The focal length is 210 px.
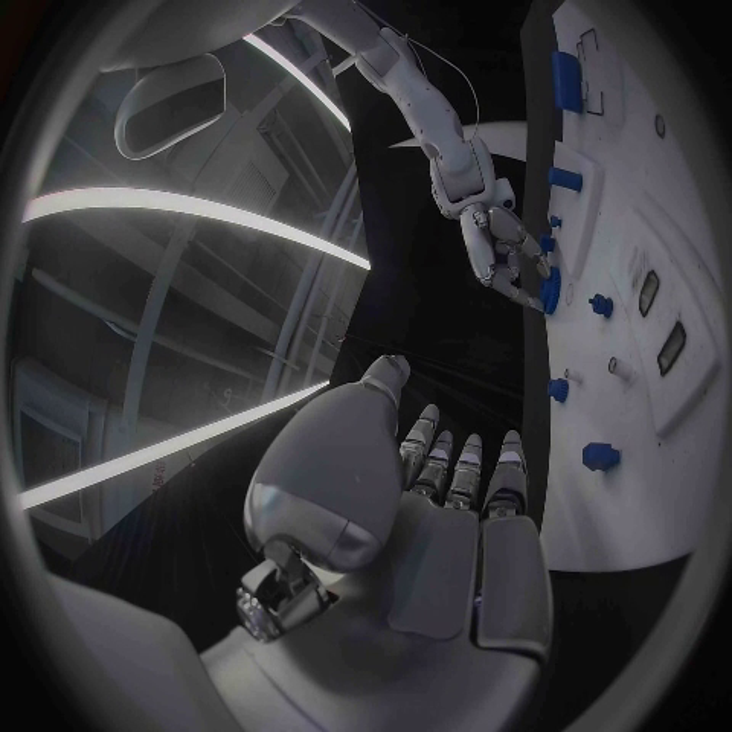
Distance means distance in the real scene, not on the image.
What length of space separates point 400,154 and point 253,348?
2.073 meters

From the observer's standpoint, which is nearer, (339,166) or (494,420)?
(494,420)

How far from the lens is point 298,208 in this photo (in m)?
2.113

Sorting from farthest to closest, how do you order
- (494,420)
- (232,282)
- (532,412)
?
(232,282)
(494,420)
(532,412)

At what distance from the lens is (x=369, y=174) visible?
1.266 m

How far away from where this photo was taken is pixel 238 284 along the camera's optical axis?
185.8 cm

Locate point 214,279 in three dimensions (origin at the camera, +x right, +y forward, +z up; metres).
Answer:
(-1.578, 1.665, 0.721)

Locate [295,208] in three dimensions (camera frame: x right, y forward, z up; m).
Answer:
(-0.888, 2.085, 1.537)

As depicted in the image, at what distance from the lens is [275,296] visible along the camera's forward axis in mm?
2164

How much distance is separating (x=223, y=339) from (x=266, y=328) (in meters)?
0.496

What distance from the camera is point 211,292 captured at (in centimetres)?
166.7

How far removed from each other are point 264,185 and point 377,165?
4.630 ft

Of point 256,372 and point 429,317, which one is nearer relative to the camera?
point 429,317

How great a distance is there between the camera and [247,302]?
6.437 feet

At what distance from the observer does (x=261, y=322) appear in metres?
2.107

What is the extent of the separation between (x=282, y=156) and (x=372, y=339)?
2.111m

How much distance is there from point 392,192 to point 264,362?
6.352ft

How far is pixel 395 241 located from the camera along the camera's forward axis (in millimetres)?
1392

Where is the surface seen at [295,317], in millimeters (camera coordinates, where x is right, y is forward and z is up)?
(-843, 2217, 459)

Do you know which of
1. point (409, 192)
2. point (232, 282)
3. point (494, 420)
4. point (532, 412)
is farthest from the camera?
point (232, 282)

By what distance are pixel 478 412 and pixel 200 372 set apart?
2.460m

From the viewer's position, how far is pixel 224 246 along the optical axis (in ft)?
5.465

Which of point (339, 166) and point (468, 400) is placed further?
point (339, 166)
